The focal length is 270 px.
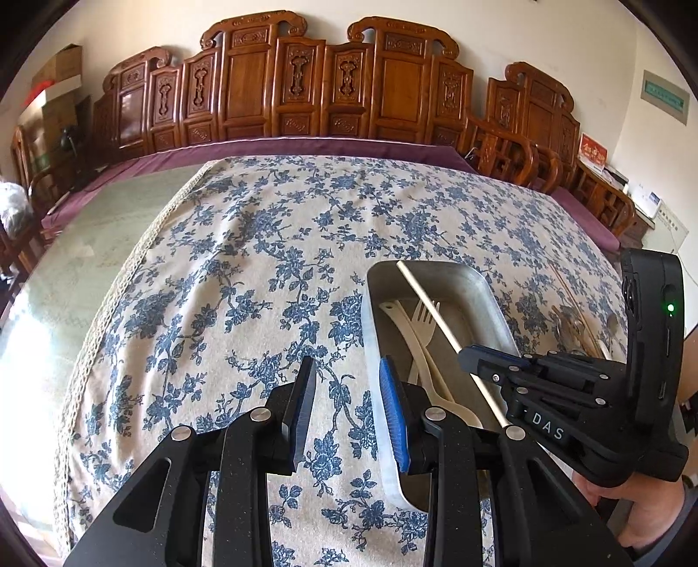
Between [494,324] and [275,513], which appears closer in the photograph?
[275,513]

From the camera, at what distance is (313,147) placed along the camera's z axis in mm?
921

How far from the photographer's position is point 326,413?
0.20 m

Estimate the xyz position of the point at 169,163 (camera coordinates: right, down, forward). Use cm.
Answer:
(-74.6, -55.4, 82.9)

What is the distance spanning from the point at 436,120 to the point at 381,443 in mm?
1312

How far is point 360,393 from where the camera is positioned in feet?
0.70

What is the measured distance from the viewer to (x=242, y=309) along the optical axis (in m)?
0.26

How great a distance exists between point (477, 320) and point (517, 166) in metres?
0.81

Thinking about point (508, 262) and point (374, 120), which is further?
point (374, 120)

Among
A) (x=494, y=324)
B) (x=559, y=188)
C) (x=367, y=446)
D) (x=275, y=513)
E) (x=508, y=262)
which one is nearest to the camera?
(x=275, y=513)

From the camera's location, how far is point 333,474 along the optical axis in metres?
0.17

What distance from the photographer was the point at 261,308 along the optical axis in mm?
265

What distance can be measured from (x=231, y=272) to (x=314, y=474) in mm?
232

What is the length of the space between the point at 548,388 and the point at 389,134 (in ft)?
4.05

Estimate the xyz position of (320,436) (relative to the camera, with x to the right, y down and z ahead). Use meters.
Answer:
(-0.022, 0.108, 0.188)

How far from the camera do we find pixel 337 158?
55.3 cm

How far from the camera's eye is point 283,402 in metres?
0.09

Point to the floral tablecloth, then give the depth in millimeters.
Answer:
(244, 271), 299 millimeters
